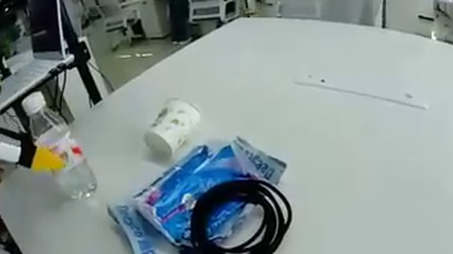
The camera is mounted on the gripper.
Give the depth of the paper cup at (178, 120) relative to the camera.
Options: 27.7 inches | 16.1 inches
16.1 inches
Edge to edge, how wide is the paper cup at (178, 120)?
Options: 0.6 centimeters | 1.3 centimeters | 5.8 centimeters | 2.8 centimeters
5.8 centimeters
